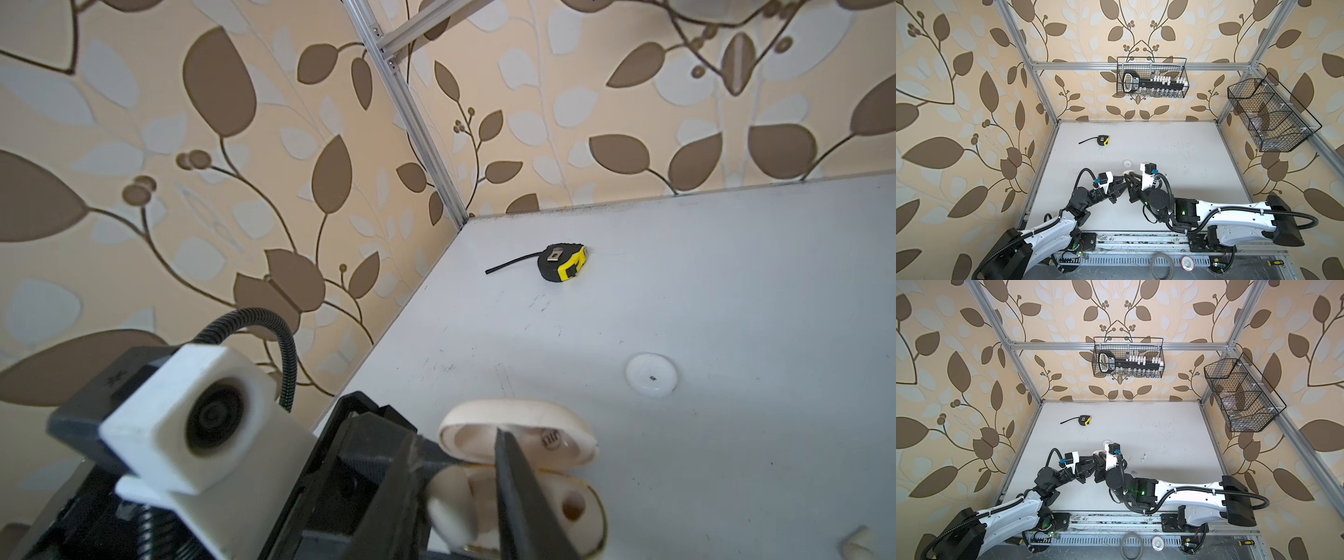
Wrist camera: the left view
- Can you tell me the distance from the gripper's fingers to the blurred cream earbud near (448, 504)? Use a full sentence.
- The straight-line distance between the gripper tips and the blurred cream earbud near (448, 504) is 1.5cm.
